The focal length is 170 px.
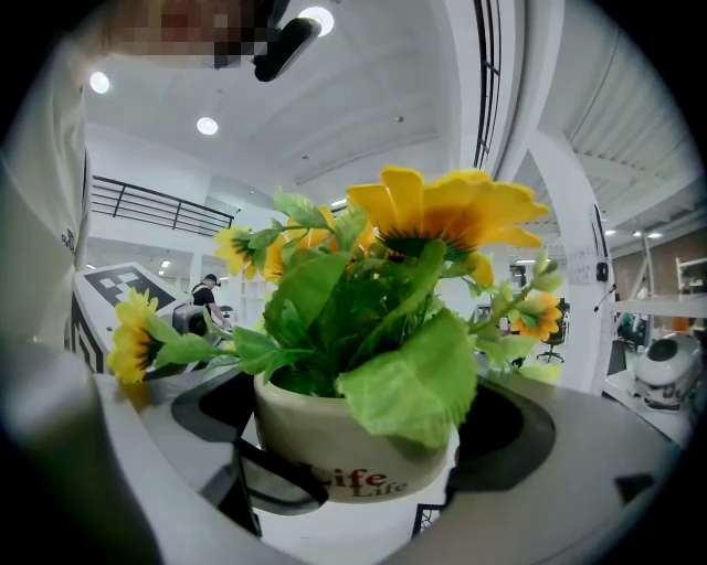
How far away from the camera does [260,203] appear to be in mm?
5332

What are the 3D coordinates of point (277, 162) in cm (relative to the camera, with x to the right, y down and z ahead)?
(-256.0, -401.6, 465.0)

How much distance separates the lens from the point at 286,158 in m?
4.515

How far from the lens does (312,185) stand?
5.798 metres

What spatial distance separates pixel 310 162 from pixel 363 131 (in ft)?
6.732

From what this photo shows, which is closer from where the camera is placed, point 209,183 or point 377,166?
point 209,183

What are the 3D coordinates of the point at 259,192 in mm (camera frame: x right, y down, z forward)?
(-3318, -3123, 4989)

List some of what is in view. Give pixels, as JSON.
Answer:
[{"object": "pot", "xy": [354, 457]}]

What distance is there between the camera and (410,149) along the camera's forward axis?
4311 mm

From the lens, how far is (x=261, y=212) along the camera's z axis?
3.301 metres

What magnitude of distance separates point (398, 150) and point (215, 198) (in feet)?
19.289

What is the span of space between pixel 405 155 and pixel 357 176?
1800 millimetres

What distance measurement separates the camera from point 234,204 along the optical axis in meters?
4.571

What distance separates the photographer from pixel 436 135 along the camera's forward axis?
373.2 cm

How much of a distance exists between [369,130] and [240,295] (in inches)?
212.97

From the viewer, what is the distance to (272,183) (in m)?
5.139
